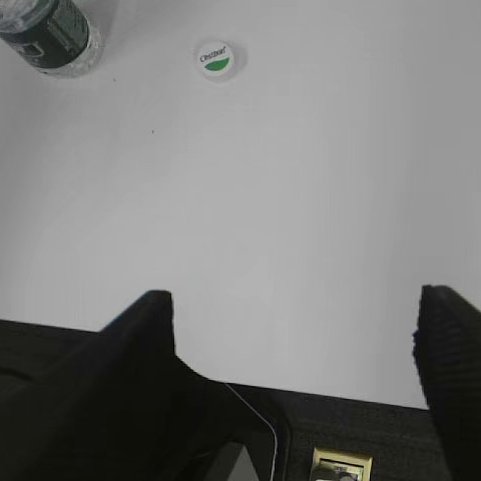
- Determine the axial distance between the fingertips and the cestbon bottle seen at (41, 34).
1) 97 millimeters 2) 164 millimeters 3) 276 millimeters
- 3
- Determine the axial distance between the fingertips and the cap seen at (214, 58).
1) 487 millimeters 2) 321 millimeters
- 2
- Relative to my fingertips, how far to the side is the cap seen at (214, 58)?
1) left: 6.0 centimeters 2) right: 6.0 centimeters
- 1
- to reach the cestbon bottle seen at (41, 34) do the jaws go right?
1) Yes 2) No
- 2
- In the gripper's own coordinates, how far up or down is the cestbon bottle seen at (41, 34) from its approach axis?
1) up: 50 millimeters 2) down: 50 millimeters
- 1
